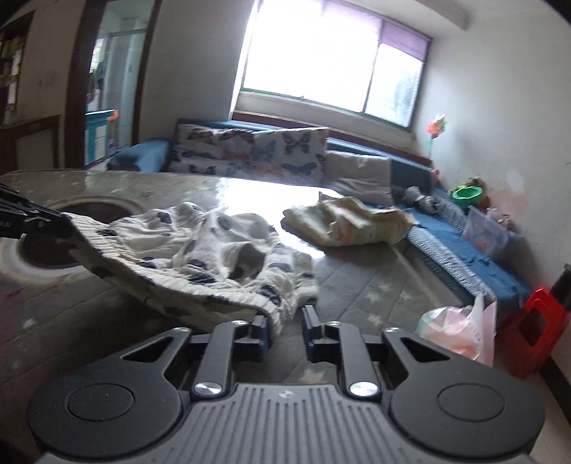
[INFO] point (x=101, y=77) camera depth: 263 cm
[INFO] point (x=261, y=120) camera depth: 220 cm
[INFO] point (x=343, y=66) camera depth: 248 cm
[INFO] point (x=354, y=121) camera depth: 268 cm
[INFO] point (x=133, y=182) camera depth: 58 cm
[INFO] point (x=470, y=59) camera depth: 170 cm
